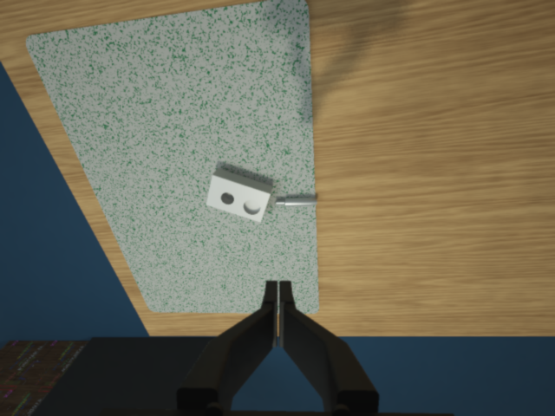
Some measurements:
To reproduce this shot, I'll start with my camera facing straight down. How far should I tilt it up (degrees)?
roughly 29°
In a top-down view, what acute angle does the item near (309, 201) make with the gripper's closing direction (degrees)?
roughly 4°
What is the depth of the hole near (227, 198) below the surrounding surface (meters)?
roughly 0.013 meters
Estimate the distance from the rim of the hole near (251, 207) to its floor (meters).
roughly 0.007 meters
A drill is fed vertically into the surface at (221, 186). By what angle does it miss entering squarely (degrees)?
roughly 0°
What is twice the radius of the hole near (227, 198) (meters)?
roughly 0.015 meters
